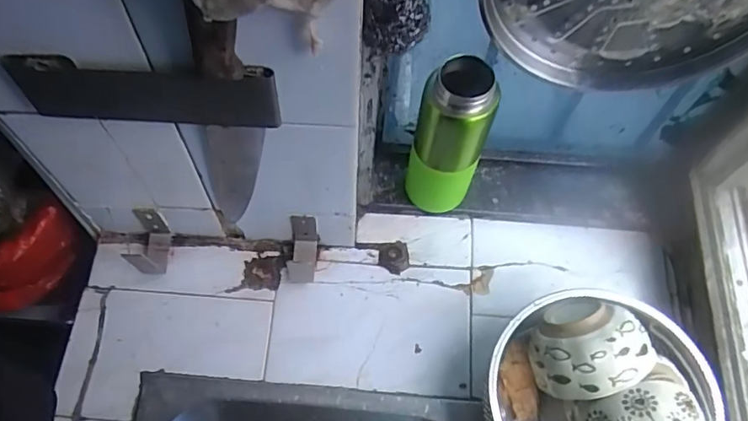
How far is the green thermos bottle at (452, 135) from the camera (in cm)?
59.0
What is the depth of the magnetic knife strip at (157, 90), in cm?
41.8
